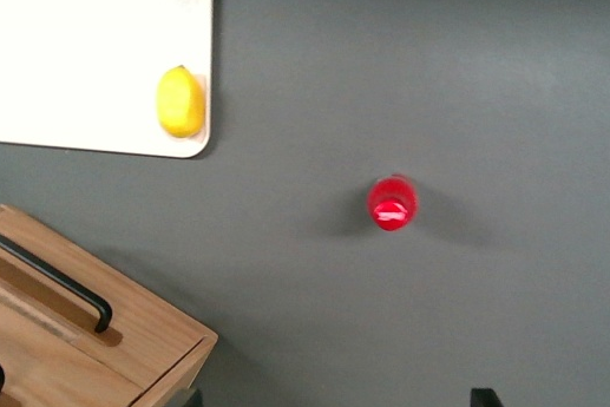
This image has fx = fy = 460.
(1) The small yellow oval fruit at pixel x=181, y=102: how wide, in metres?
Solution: It measures about 0.053 m.
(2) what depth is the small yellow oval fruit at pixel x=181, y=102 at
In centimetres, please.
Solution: Estimated at 52.4 cm.
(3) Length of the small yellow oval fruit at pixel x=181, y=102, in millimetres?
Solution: About 83 mm.
